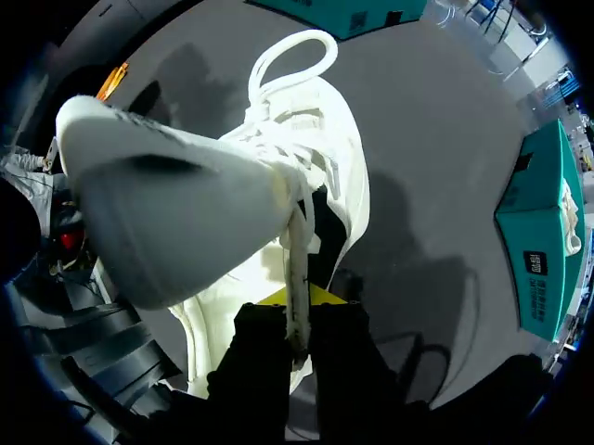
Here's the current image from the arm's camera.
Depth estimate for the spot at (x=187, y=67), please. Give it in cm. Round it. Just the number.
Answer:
27
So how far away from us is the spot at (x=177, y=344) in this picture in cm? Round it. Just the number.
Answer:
24
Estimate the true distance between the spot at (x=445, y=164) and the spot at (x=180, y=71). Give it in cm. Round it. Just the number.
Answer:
51
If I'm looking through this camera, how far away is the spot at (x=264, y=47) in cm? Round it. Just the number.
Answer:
25
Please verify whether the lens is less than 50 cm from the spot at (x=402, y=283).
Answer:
yes
